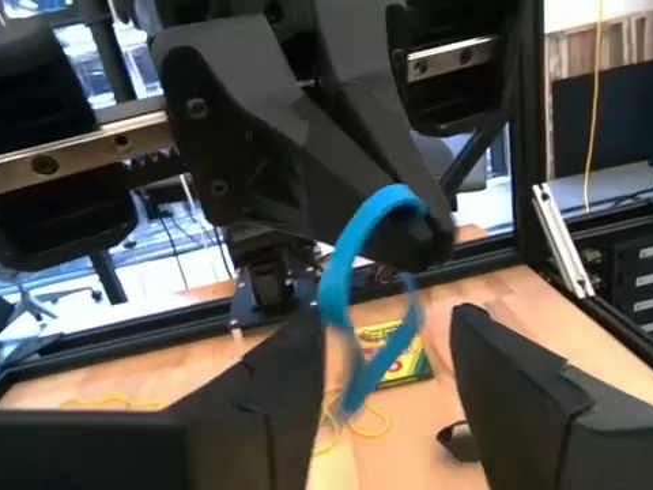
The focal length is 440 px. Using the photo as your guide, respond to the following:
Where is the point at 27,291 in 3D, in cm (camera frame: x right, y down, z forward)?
(-182.3, 28.8, 275.5)

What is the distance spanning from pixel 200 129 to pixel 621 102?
360.4cm

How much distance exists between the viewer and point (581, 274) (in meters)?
0.51

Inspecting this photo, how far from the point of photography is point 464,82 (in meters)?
0.18

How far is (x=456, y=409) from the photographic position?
0.39m

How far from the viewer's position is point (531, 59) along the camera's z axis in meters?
0.50

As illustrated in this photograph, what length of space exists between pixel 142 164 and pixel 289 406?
10.6cm

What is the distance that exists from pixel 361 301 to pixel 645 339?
0.32 metres

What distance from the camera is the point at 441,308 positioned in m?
0.55

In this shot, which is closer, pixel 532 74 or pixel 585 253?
pixel 532 74

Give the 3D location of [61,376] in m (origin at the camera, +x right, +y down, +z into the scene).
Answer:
(-0.346, 0.172, 0.587)

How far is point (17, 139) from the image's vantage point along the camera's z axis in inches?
4.76

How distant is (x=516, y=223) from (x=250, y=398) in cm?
59.7

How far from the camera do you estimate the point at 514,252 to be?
0.60m

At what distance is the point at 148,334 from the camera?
612 millimetres

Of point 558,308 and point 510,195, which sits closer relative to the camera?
point 558,308

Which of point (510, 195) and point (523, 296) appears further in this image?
point (510, 195)
